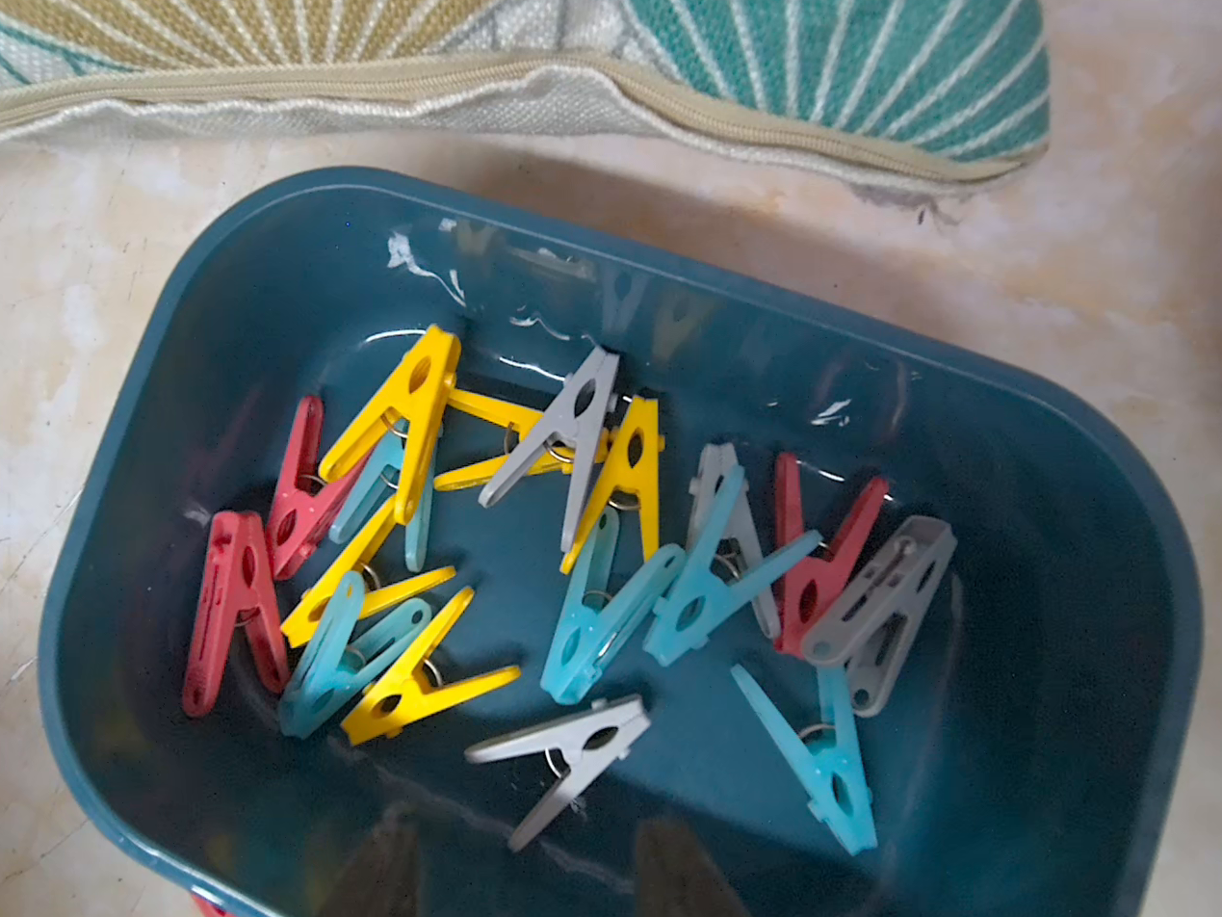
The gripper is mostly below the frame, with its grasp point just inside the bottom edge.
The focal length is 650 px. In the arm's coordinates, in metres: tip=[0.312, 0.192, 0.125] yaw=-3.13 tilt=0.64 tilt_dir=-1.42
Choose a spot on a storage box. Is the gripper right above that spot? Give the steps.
Storage box: pixel (1069, 498)
Where the gripper would land: (556, 750)
Offset right in the image ≈ 0.123 m
Offset up in the image ≈ 0.063 m
Image right, in the arm's axes = (cos(yaw), sin(yaw)) = (cos(-3.13), sin(-3.13)) = (-1.000, -0.012)
Image up, in the arm's axes = (-sin(yaw), cos(yaw)) = (0.012, -1.000)
Move = offset right × image right + offset up × image up = 0.123 × (-1.000, -0.012) + 0.063 × (0.012, -1.000) = (-0.122, -0.064) m
Target = tip + move = (0.312, 0.192) + (-0.122, -0.064) = (0.190, 0.128) m
Distance to move = √((-0.122)² + (-0.064)²) = 0.138 m
Lined up (within 0.02 m)? 0.138 ≥ 0.02, so no
